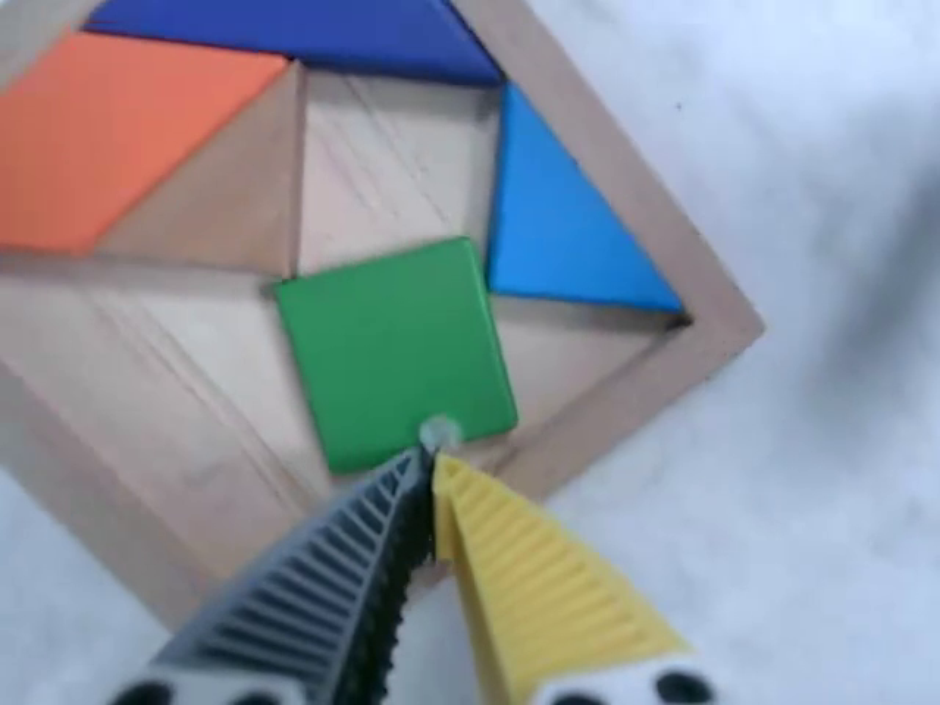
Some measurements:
Want the orange parallelogram closer to the image centre? Push it from which side, right or left?
a. left
b. right

a

Which side, left or right, should the arm veer to deliberately nudge the tray seen at (654,221)?
a. left
b. right

b

Always grabbing the leftmost remaining item in view, which of the light blue triangle or the orange parallelogram gets picked second?
a. the orange parallelogram
b. the light blue triangle

b

If the camera were centred on the green square and should pan to centre the light blue triangle, which pan direction would be an error, left or right?
a. left
b. right

a

